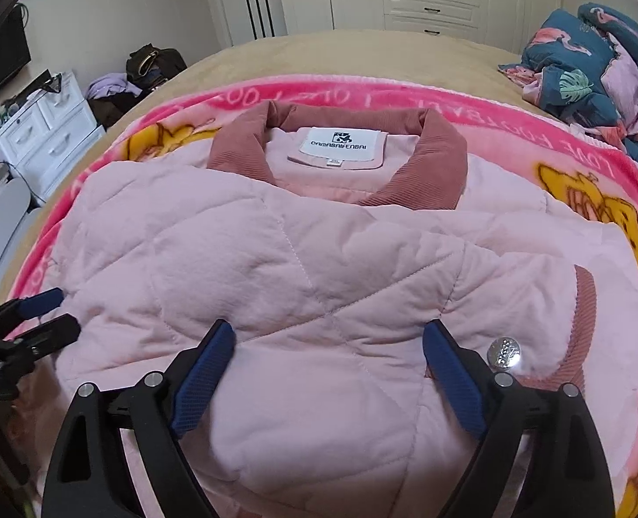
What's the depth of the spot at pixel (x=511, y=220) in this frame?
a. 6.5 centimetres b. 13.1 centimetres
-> b. 13.1 centimetres
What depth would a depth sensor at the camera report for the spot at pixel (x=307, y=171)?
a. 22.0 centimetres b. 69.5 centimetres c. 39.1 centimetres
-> a. 22.0 centimetres
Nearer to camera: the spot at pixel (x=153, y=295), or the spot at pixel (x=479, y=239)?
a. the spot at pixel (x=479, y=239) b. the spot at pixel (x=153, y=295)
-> b. the spot at pixel (x=153, y=295)
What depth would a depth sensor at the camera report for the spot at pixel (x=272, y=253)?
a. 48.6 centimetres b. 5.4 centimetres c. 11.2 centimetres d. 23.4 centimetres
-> c. 11.2 centimetres
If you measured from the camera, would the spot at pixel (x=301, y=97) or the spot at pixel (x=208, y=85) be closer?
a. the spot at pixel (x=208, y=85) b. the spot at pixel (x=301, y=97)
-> b. the spot at pixel (x=301, y=97)
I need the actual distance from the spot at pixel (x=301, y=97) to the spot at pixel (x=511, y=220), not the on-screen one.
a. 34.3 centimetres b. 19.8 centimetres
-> a. 34.3 centimetres
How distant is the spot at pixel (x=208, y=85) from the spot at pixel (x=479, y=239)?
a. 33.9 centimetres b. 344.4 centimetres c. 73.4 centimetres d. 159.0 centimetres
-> c. 73.4 centimetres
